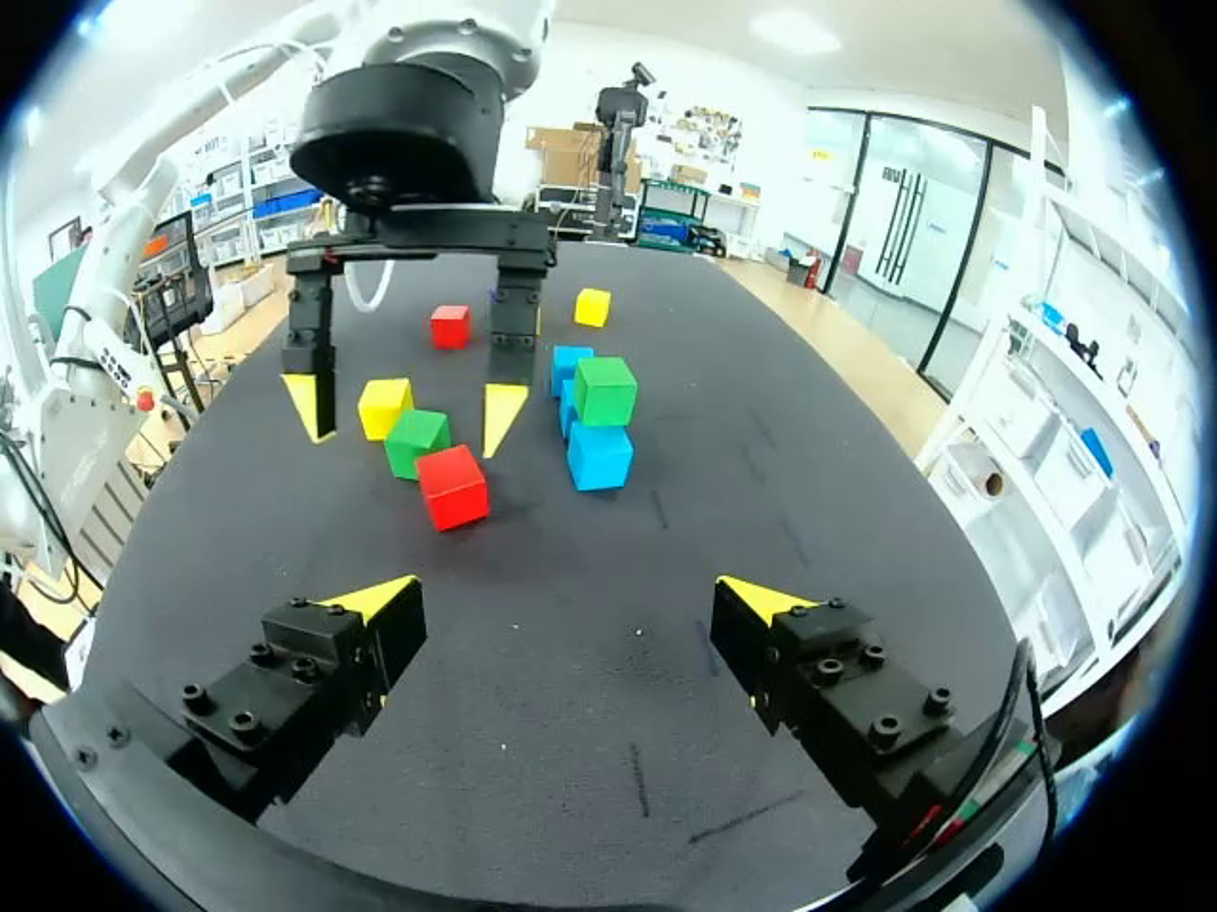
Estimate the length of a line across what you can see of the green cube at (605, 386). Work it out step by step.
True size ≈ 4.1 cm
Edge pixels: (605, 358), (605, 426)
Apparent size = 426 − 358 = 68 px
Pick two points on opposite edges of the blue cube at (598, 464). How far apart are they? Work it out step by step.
True size ≈ 3.6 cm
Edge pixels: (595, 489), (603, 428)
Apparent size = √((603 − 595)² + (489 − 428)²) = 62 px
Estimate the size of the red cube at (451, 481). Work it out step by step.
True size ≈ 4.0 cm
Edge pixels: (442, 450), (464, 523)
Apparent size = √((464 − 442)² + (523 − 450)²) = 76 px
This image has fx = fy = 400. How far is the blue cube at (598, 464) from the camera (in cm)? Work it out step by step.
Depth = focal length × true size ÷ apparent size = 400 × 3.6 ÷ 62 = 23.2 cm
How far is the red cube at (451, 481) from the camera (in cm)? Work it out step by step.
Depth = focal length × true size ÷ apparent size = 400 × 4.0 ÷ 76 = 21.1 cm
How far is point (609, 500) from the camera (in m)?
0.234
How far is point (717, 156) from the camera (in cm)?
351.5
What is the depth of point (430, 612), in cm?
16.7
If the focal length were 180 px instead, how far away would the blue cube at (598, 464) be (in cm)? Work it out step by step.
Depth = focal length × true size ÷ apparent size = 180 × 3.6 ÷ 62 = 10.5 cm
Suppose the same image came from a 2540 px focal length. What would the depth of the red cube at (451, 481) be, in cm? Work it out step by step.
Depth = focal length × true size ÷ apparent size = 2540 × 4.0 ÷ 76 = 133.7 cm
